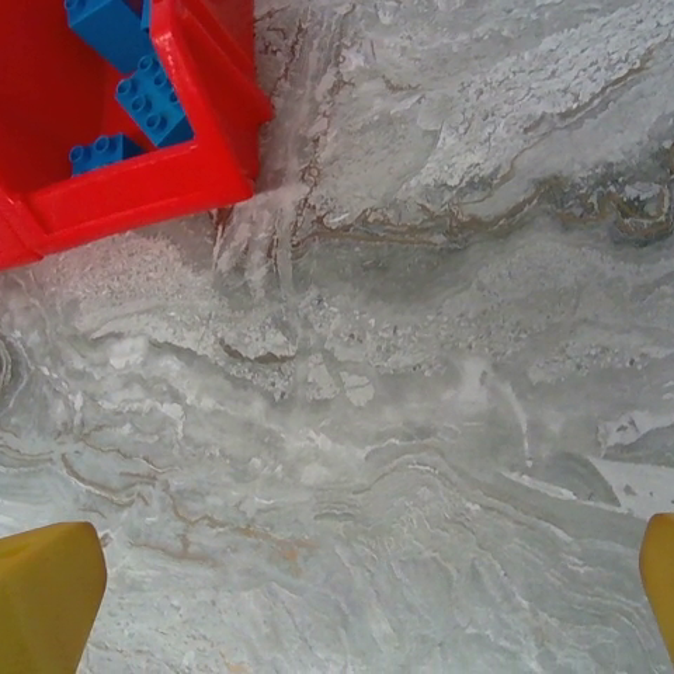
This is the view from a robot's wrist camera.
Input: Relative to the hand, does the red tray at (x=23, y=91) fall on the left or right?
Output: left
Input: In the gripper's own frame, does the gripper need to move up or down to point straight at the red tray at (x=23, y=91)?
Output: up
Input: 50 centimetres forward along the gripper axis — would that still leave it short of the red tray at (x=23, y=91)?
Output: nope
